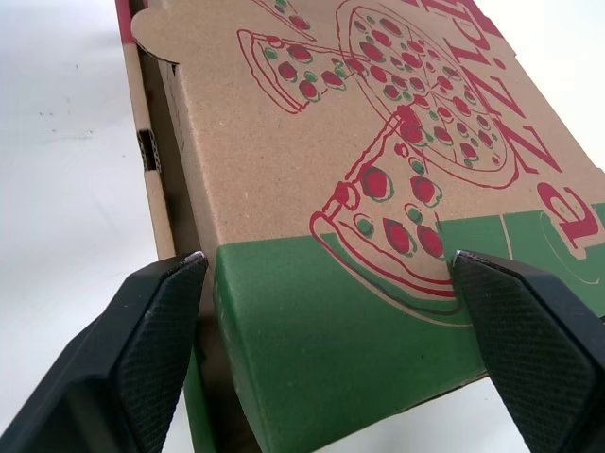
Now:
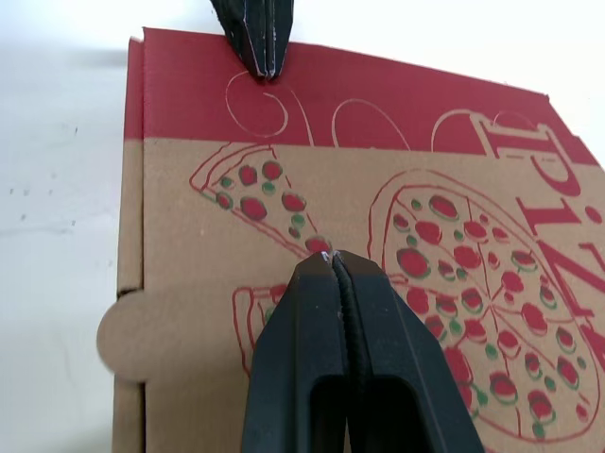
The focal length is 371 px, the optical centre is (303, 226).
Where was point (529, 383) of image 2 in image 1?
[460, 138]
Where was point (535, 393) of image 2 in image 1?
[465, 144]
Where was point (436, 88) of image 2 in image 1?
out of view
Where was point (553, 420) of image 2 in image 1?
[477, 160]
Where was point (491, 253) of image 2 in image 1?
[428, 63]
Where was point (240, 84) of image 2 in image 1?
out of view
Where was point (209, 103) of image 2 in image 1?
out of view
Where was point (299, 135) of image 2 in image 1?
out of view
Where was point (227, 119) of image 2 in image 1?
out of view
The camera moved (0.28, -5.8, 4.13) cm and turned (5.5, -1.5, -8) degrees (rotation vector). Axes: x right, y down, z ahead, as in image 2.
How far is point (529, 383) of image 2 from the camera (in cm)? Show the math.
Same point in image 1: (460, 138)
Lens distortion: small
Corrected for the turn = (460, 138) rotated by (-5.5, 1.5, 8) degrees = (477, 197)
Parallax in y = 197 - 383 = -186 px
Pixels from centre = 197 - 226 = -29 px
Depth = (focal length · move down - pixels from centre · move ahead) / parallax = (371 · (-5.8) - (-29) · 4.13) / (-186) = (-2151.8 - (-119.77)) / (-186) = -2032.03 / (-186) = 10.9 cm
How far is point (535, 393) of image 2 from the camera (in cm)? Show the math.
Same point in image 1: (465, 144)
Lens distortion: small
Corrected for the turn = (465, 144) rotated by (-5.5, 1.5, 8) degrees = (482, 204)
Parallax in y = 204 - 393 = -189 px
Pixels from centre = 204 - 226 = -22 px
Depth = (focal length · move down - pixels from centre · move ahead) / parallax = (371 · (-5.8) - (-22) · 4.13) / (-189) = (-2151.8 - (-90.86)) / (-189) = -2060.94 / (-189) = 10.9 cm
